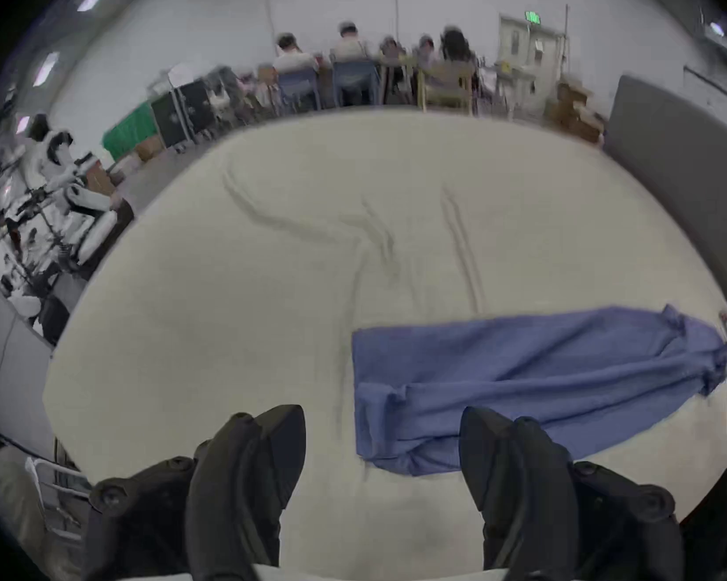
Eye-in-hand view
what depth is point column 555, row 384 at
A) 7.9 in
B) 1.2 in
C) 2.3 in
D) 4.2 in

A

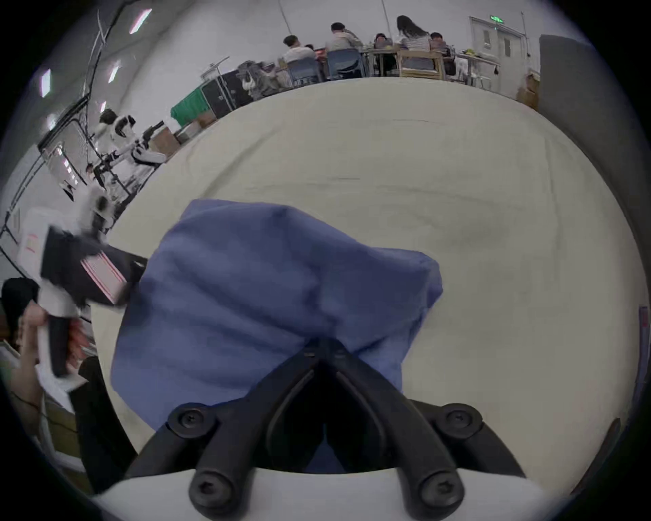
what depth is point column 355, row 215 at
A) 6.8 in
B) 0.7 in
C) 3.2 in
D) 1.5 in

A

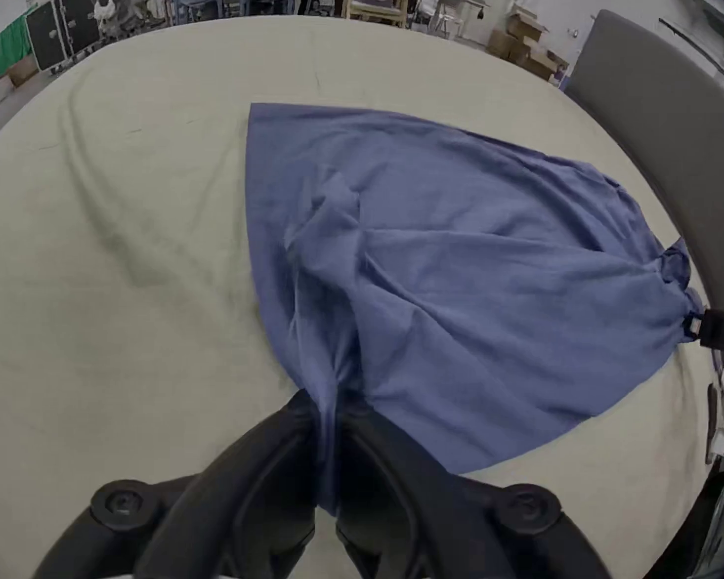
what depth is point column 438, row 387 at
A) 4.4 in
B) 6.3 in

B

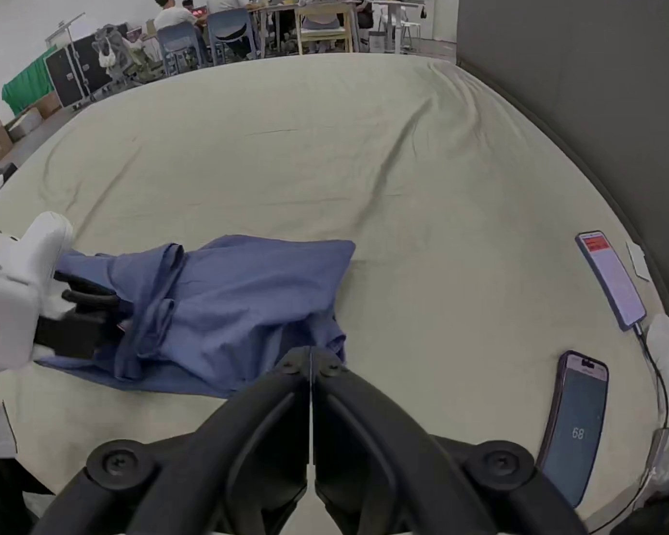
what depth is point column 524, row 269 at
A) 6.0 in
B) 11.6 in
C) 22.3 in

B

